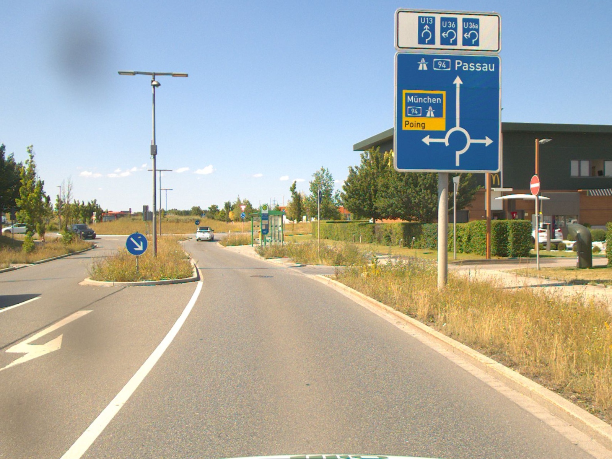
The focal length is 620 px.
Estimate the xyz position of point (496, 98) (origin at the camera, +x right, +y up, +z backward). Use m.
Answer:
(4.38, 2.86, -14.18)

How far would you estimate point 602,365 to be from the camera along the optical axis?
5.19 meters

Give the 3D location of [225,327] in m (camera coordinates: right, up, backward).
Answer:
(-1.26, -1.46, -9.63)

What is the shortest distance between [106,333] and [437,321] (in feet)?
16.5

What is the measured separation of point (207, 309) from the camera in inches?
460

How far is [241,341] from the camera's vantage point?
854cm

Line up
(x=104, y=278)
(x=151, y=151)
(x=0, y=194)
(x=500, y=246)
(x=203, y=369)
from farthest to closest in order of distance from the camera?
(x=0, y=194)
(x=500, y=246)
(x=151, y=151)
(x=104, y=278)
(x=203, y=369)

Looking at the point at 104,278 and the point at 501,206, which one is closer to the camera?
the point at 104,278

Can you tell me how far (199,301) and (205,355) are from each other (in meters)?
5.44

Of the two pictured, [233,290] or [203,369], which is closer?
[203,369]

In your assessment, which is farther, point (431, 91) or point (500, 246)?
point (500, 246)

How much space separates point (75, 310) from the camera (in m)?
11.5

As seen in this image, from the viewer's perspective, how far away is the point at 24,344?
320 inches

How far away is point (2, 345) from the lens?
8.03 meters

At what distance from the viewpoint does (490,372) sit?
6.74m

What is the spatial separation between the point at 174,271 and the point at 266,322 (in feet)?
25.8

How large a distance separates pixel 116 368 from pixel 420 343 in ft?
13.1

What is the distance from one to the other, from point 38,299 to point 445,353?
9597 millimetres

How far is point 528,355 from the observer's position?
21.1 ft

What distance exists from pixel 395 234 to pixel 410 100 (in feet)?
84.9

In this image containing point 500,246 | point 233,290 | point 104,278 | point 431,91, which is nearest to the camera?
point 431,91

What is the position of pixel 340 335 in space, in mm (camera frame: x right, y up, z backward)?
(503, -1479, -9050)

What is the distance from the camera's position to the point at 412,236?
36.0 meters
